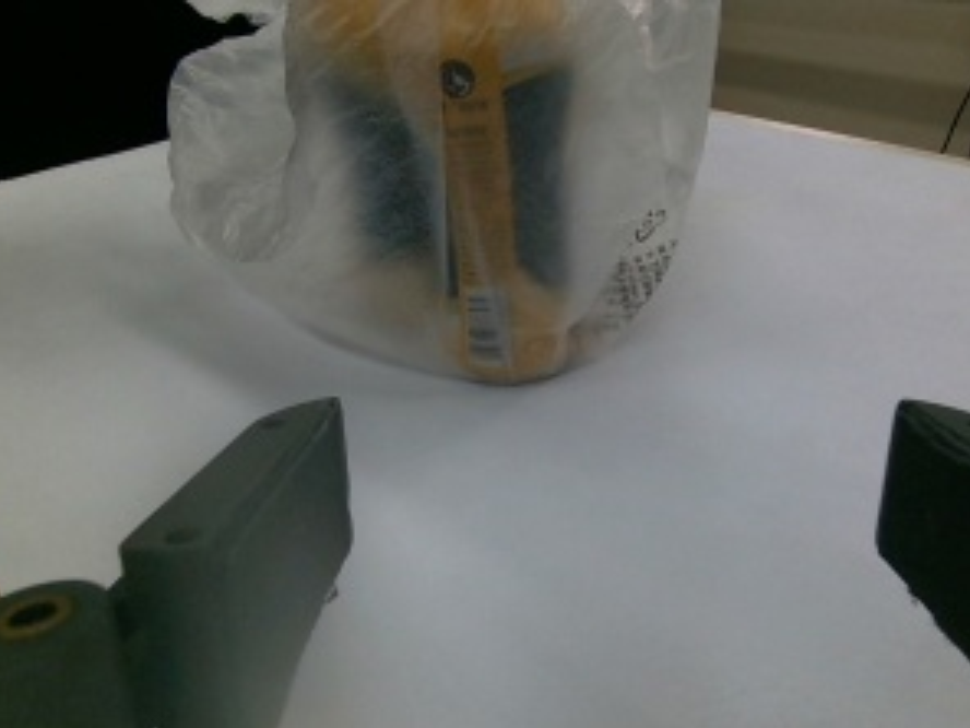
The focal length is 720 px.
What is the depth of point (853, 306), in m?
0.310
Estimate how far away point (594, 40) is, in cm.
21.3
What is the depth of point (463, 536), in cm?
21.9
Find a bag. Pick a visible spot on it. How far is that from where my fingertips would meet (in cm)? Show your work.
Where the fingertips would meet: pixel (605, 434), depth ≈ 11.2 cm
Bag: pixel (437, 149), depth ≈ 22.3 cm
Forward = object depth − fingertip depth = 22.3 − 11.2 = 11.1 cm
Right of the fingertips ≈ -4.4 cm
Down from the fingertips ≈ -8.3 cm
Straight-line distance = √(forward² + right² + down²) = √(11.1² + (-4.4)² + (-8.3)²) = 14.5 cm
